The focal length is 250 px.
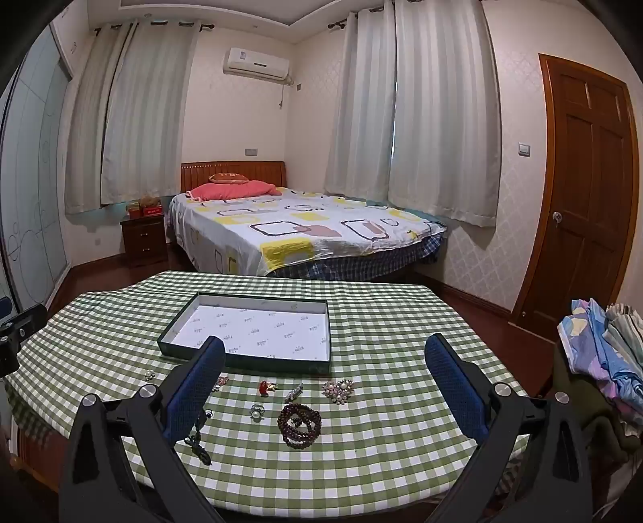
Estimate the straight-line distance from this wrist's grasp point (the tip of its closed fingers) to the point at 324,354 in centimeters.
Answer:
34.0

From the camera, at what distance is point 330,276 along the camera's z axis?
3.324 feet

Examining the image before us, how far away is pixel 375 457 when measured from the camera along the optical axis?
24.8 centimetres

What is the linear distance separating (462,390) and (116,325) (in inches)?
26.24

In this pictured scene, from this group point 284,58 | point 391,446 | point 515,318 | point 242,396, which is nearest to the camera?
point 391,446

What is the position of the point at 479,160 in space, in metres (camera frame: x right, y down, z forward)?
(1.031, -0.726, 1.291)

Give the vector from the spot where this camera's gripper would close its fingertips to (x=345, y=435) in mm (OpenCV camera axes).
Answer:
(28, 192, 155)

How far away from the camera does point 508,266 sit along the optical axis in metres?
1.387

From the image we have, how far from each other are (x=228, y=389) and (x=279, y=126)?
326.3 cm

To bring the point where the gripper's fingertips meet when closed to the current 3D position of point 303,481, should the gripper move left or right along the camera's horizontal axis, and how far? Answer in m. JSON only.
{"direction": "left", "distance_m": 0.027}

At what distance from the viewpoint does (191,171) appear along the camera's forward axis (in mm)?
2239

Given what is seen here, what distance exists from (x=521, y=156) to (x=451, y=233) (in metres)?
0.819

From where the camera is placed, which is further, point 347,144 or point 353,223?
point 347,144

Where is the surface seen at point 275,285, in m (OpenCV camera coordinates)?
(-0.152, 0.049, 0.745)

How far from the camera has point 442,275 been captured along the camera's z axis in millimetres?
1804

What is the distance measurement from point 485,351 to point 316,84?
306.7cm

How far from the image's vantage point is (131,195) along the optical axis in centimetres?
181.0

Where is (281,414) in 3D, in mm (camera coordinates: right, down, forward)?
(-63, 210, 311)

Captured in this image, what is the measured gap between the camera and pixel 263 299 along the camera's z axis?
1.872ft

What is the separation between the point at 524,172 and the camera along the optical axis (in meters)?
1.140

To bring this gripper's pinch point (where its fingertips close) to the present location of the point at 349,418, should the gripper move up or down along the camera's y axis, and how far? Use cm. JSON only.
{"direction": "down", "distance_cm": 18.1}

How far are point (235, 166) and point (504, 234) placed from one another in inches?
109.18

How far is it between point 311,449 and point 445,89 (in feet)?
6.815

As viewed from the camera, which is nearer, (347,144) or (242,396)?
(242,396)

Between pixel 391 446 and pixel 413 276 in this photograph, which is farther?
pixel 413 276

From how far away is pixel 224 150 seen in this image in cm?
248.2

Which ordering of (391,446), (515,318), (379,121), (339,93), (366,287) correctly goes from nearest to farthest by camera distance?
(391,446), (366,287), (515,318), (379,121), (339,93)
